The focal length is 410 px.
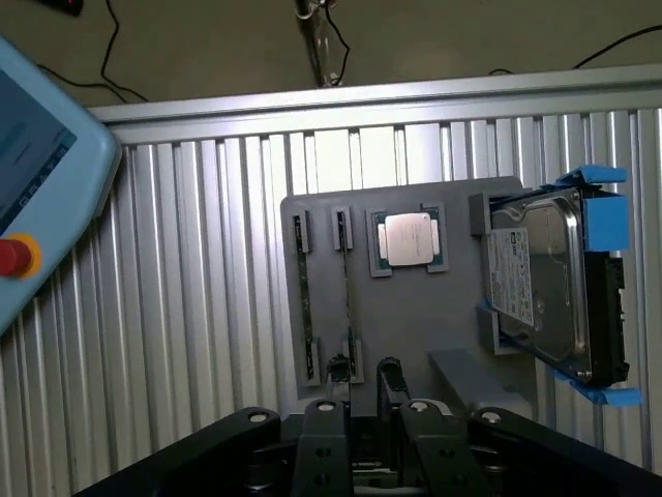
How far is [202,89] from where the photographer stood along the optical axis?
115.7 centimetres

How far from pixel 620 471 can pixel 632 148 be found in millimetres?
365

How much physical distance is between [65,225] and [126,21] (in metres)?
1.137

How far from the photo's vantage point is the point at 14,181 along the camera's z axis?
327 millimetres

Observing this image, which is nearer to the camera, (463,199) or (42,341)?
(463,199)

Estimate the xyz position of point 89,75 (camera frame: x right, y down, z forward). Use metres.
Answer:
(-0.705, -0.521, 1.179)

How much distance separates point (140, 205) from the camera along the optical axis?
363 millimetres

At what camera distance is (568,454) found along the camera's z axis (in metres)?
0.083

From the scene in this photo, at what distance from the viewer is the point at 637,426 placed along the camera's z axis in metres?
0.351

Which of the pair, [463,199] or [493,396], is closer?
[493,396]

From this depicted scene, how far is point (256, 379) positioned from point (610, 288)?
27.7 centimetres

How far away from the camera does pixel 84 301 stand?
367 mm

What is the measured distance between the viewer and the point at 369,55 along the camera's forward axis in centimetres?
111.2

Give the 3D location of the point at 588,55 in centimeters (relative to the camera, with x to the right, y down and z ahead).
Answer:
(69.4, -53.2, 108.4)

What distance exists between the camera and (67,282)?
0.367m

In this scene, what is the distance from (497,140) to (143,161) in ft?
1.022

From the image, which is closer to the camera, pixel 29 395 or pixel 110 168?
pixel 110 168
